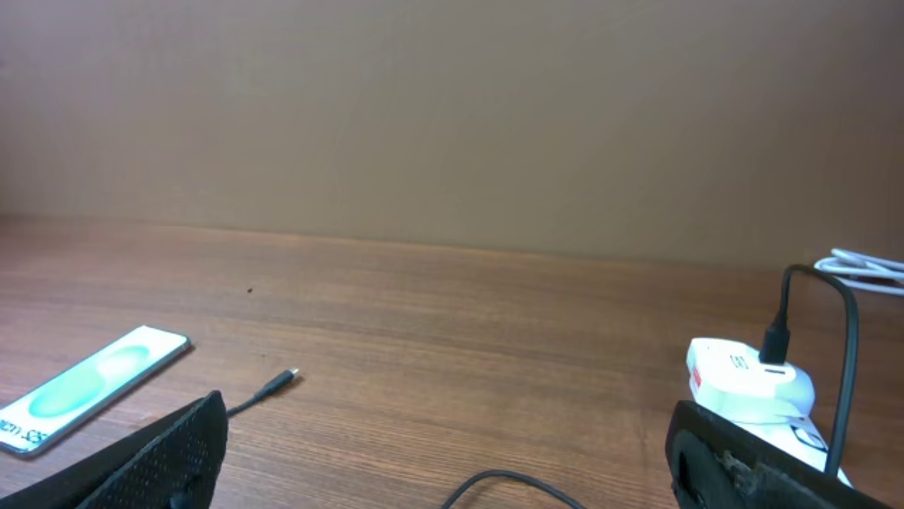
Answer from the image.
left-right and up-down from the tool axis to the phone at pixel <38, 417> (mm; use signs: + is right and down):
-314, 188
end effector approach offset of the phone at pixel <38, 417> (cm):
19
